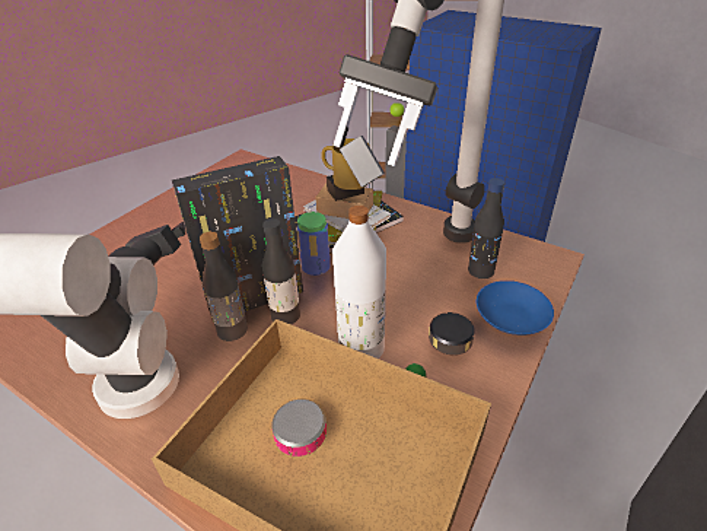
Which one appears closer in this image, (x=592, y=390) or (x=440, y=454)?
(x=440, y=454)

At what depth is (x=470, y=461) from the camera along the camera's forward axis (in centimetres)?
68.3

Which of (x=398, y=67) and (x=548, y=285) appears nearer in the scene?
(x=398, y=67)

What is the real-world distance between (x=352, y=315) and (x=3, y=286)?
0.48m

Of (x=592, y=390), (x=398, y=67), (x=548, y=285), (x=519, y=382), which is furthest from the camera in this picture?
(x=592, y=390)

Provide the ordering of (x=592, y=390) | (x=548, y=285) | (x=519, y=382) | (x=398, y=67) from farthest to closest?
1. (x=592, y=390)
2. (x=548, y=285)
3. (x=519, y=382)
4. (x=398, y=67)

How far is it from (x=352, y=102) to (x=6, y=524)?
1688 millimetres

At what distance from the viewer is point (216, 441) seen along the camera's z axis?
80.0 centimetres

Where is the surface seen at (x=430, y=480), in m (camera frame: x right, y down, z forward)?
(0.117, 0.319, 0.738)

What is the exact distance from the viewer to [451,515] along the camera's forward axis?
62.9cm

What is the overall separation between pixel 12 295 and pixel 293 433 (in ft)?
1.38

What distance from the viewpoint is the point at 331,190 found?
1184 millimetres

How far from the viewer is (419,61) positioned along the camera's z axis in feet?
5.68

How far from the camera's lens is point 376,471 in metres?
0.75

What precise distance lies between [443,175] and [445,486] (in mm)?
1416

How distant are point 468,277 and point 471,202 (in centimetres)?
17.5

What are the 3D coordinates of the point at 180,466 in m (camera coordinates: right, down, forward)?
(-0.261, 0.302, 0.762)

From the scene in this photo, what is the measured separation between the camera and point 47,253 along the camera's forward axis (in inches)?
23.09

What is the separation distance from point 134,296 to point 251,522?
1.259 ft

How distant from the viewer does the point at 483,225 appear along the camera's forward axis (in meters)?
1.00

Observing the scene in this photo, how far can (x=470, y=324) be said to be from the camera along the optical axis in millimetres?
932

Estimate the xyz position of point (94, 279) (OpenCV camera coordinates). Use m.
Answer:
(-0.334, 0.017, 0.642)
